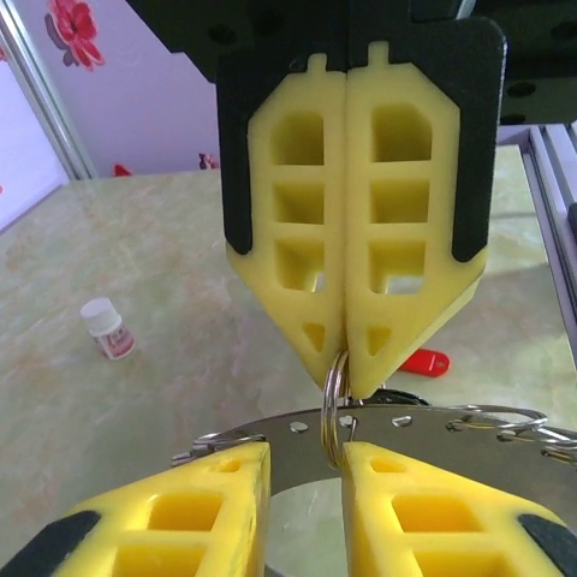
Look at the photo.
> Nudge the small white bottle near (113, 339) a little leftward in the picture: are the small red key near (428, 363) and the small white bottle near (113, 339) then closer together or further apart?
further apart
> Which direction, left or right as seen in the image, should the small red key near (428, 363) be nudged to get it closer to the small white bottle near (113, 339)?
left
